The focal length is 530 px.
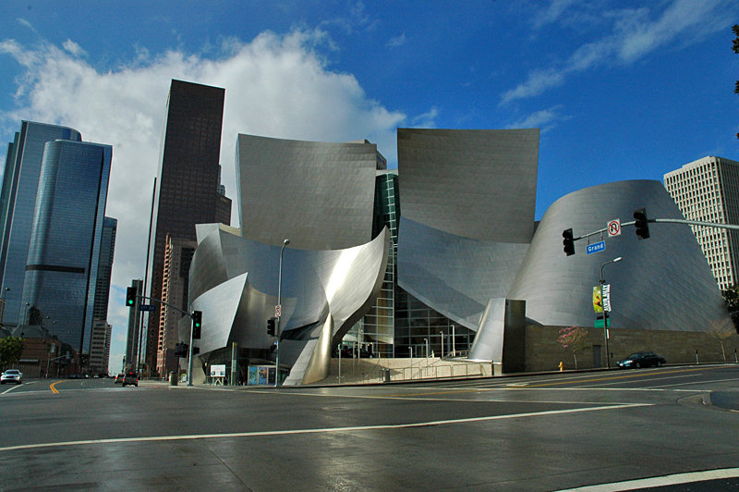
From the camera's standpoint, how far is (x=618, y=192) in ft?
145

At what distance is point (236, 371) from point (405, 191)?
941 inches

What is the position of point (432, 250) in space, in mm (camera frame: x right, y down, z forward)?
(5692, 374, 47969)

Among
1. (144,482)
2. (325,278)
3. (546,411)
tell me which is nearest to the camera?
(144,482)

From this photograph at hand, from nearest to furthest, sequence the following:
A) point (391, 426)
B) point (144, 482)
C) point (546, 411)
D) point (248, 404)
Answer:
1. point (144, 482)
2. point (391, 426)
3. point (546, 411)
4. point (248, 404)

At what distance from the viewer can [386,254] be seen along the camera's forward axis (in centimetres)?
4150

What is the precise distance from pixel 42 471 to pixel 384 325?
45.3m

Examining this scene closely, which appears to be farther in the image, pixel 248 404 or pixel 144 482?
pixel 248 404

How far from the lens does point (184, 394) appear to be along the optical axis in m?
22.5

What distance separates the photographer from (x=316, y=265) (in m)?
47.0

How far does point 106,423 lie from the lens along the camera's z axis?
34.3 feet

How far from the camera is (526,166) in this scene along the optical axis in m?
51.0

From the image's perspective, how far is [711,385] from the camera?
62.3ft

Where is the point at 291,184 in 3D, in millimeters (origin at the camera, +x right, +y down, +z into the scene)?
(-7817, -6152, 53406)

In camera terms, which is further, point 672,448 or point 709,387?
point 709,387

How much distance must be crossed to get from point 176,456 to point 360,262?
38.1 meters

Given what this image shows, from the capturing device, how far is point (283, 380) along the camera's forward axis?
35.2m

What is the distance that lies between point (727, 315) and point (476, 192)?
23.1 metres

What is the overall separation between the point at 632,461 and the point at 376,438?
136 inches

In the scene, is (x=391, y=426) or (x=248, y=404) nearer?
(x=391, y=426)

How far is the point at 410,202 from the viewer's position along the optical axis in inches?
1999

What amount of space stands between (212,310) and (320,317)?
8.28 metres

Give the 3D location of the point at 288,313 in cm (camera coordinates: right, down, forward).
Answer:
(-640, 538, 4225)
